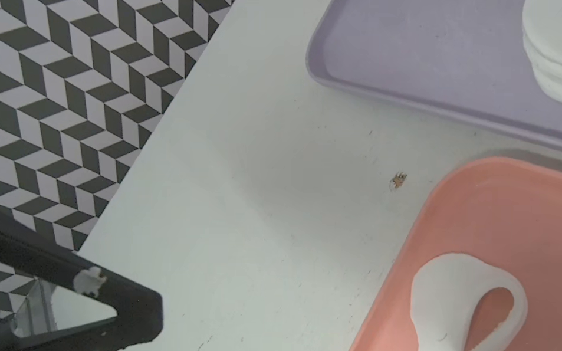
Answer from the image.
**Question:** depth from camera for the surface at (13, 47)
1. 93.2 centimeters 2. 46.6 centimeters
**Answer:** 2

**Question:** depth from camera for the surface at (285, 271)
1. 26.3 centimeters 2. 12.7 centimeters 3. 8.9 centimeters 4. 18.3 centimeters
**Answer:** 1

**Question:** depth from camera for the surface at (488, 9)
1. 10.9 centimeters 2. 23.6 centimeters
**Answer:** 2

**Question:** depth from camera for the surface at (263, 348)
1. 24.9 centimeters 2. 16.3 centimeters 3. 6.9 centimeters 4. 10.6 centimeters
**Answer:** 1

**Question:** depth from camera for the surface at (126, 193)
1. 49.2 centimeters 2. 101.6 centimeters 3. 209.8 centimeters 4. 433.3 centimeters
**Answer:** 1

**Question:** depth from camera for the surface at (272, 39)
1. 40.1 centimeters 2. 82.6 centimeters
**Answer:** 1

